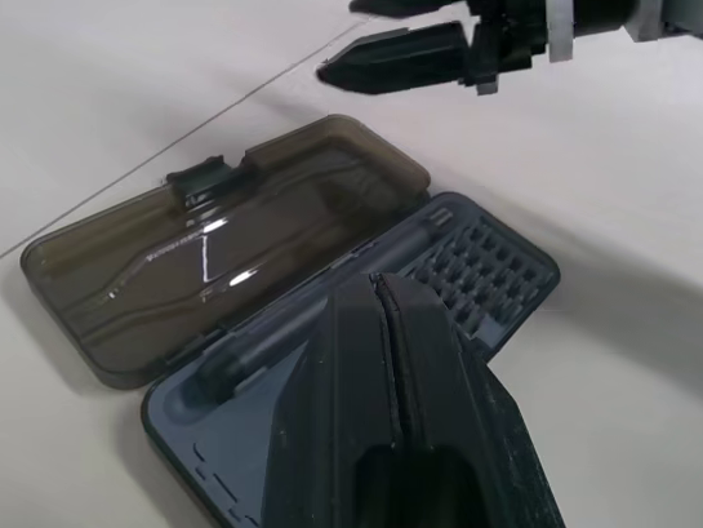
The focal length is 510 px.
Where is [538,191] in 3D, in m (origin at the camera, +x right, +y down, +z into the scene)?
(0.119, -0.046, 0.329)

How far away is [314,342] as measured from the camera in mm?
77

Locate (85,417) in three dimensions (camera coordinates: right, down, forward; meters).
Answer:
(-0.100, 0.058, 0.187)

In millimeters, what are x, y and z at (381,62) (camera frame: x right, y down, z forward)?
(14, -94, 234)

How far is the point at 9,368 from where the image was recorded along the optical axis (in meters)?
0.19

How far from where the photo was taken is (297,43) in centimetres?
39.6

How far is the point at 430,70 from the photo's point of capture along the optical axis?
0.23 m

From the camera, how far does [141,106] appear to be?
1.017ft

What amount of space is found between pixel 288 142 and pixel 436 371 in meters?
0.25

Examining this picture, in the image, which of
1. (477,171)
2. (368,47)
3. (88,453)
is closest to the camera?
(88,453)

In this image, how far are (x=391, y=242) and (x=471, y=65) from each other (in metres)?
0.09

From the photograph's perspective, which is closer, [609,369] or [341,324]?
[341,324]

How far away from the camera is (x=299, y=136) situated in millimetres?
304

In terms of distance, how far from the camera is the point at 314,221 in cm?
26.5

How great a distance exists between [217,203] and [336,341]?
20.7cm

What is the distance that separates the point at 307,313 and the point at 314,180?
101 millimetres

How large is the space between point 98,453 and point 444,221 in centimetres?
18.4

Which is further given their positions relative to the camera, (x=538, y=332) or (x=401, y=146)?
(x=401, y=146)

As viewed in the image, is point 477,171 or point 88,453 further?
point 477,171

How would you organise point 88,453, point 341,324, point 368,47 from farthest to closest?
point 368,47
point 88,453
point 341,324

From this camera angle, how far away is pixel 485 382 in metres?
0.07

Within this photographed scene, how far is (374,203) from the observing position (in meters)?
0.28

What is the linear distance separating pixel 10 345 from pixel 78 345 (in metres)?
0.03
